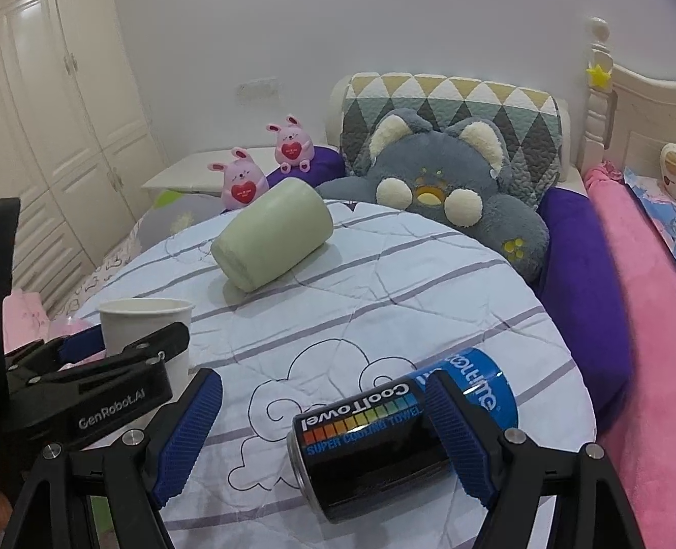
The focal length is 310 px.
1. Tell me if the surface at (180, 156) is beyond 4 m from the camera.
No
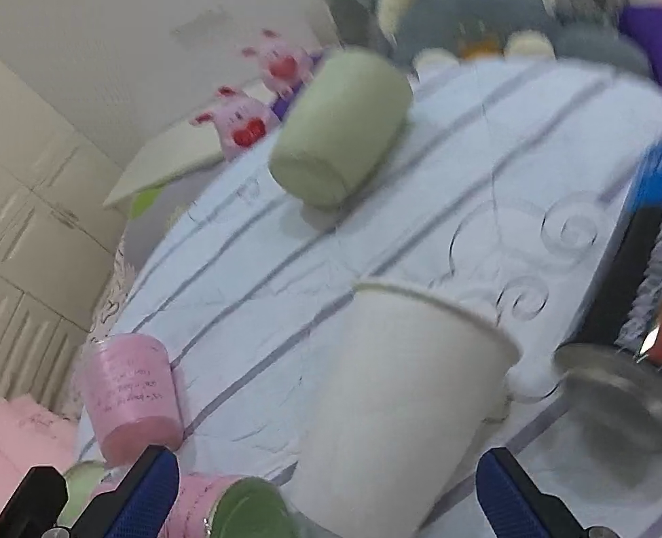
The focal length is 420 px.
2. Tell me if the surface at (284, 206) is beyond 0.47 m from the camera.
No
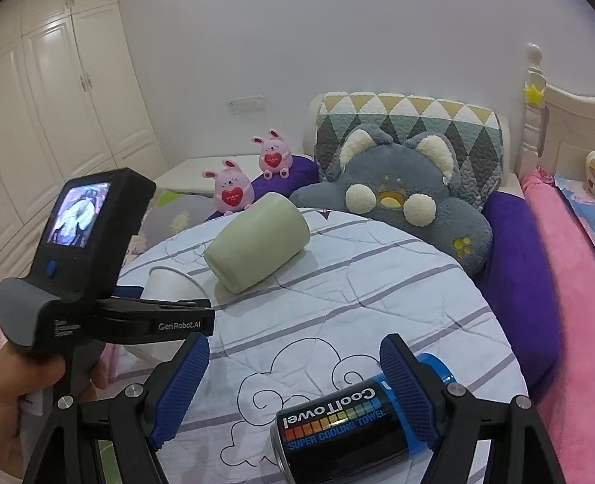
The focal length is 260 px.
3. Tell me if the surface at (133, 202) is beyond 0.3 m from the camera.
No
